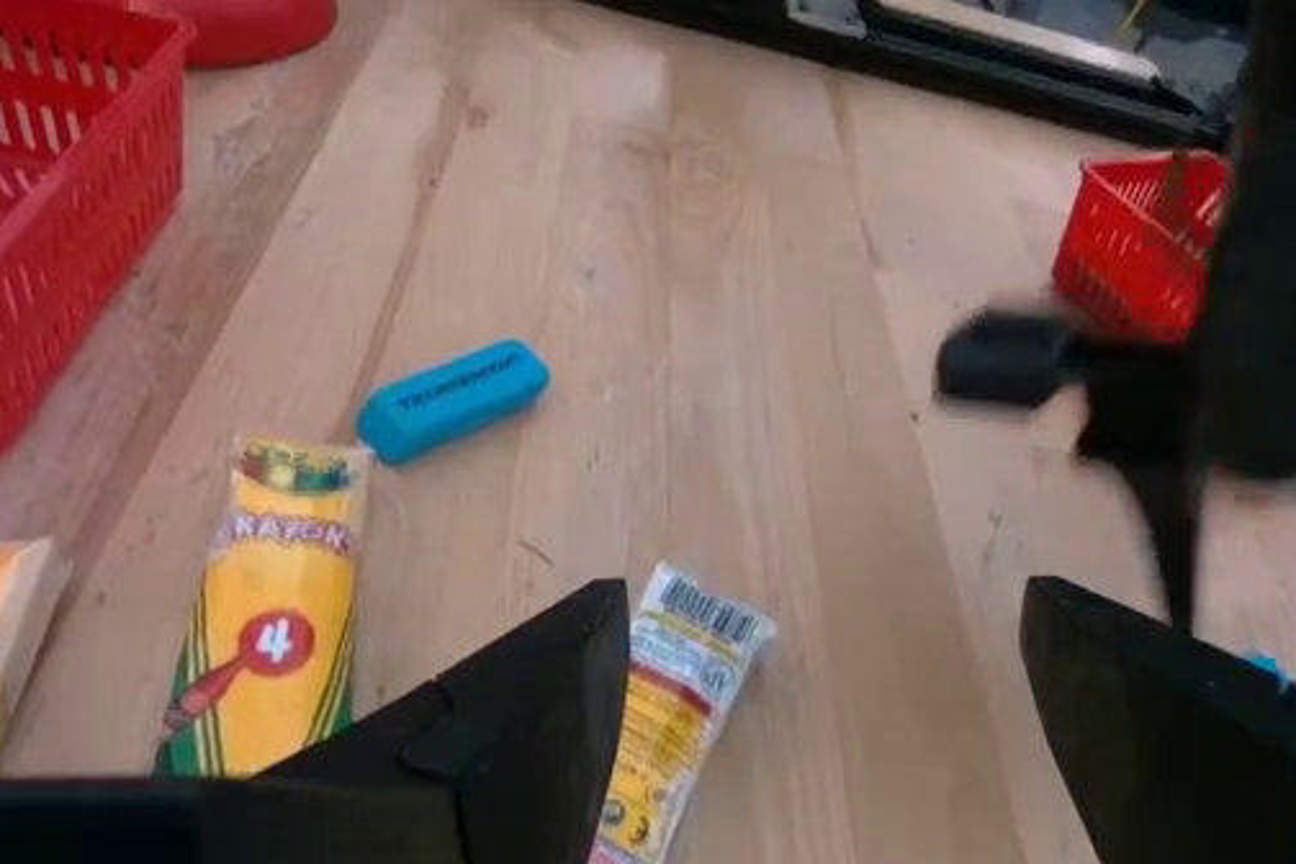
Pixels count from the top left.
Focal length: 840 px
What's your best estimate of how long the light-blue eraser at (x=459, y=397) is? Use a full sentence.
Lengthwise, the light-blue eraser at (x=459, y=397) comes in at around 5.8 centimetres.

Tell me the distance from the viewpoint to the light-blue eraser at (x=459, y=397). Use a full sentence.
The photo places the light-blue eraser at (x=459, y=397) at a depth of 24.9 centimetres.

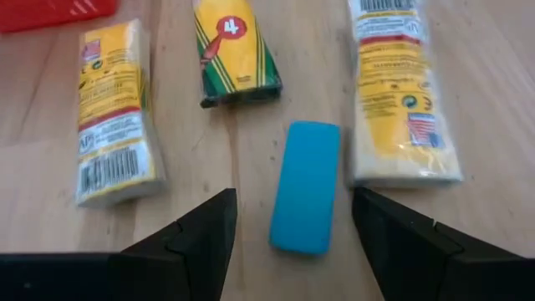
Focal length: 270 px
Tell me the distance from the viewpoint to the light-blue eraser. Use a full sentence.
The photo places the light-blue eraser at a depth of 9.9 centimetres.

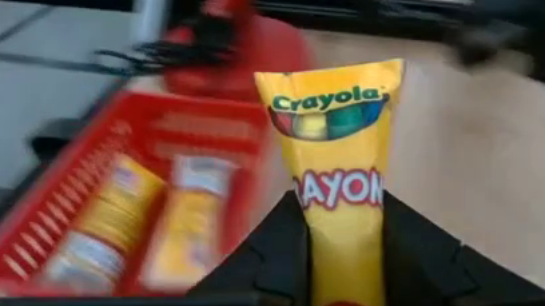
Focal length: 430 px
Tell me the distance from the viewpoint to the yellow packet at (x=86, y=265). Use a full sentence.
The photo places the yellow packet at (x=86, y=265) at a depth of 22.3 centimetres.

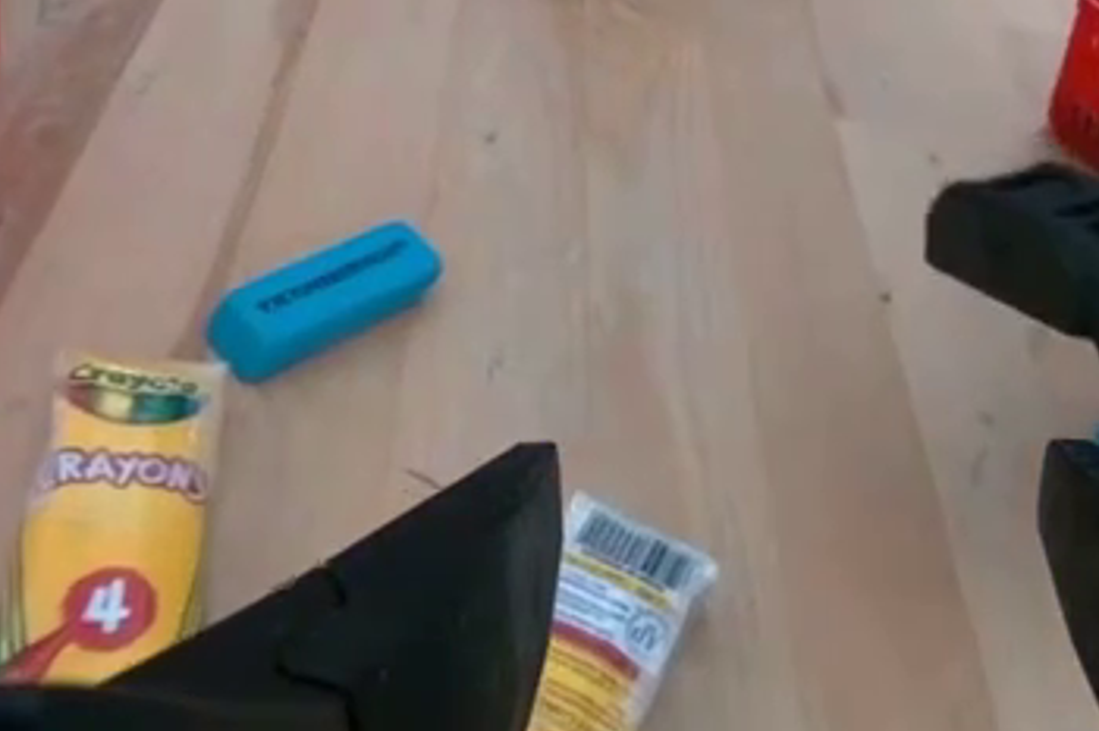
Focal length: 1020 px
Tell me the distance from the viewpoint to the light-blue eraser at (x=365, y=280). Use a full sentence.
The photo places the light-blue eraser at (x=365, y=280) at a depth of 25.9 centimetres.

